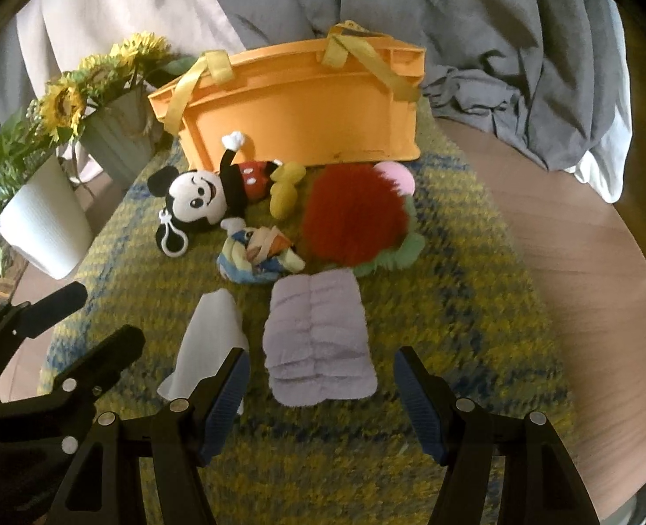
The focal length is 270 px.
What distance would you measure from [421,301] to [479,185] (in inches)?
6.91

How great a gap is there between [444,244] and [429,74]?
38.2 cm

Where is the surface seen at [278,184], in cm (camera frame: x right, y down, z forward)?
(-4.1, -7.3, 24.4)

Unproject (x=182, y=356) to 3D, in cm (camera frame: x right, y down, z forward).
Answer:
(-8.9, 5.8, 14.7)

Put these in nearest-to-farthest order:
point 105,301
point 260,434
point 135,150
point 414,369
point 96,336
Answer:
point 414,369 < point 260,434 < point 96,336 < point 105,301 < point 135,150

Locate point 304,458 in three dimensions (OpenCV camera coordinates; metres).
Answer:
(-0.010, 0.111, 0.125)

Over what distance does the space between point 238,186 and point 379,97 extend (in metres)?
0.167

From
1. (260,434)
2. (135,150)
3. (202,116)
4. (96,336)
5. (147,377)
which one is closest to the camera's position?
(260,434)

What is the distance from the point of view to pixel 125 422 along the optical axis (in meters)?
0.059

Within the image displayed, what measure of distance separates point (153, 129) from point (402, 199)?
433mm

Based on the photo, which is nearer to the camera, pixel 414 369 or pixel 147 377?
pixel 414 369

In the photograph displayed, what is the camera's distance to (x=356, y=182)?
0.166 m

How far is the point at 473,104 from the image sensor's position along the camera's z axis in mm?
349

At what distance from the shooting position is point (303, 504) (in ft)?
0.347

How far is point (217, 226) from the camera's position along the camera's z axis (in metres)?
0.259

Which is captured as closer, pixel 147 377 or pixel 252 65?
pixel 147 377

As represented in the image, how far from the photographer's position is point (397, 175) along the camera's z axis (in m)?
0.236

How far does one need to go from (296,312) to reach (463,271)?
137 millimetres

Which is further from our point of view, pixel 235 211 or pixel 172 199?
pixel 235 211

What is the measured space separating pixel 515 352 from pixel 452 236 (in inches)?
4.42

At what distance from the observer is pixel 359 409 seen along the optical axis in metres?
0.142

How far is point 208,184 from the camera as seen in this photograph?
9.08 inches

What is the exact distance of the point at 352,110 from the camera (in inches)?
9.75
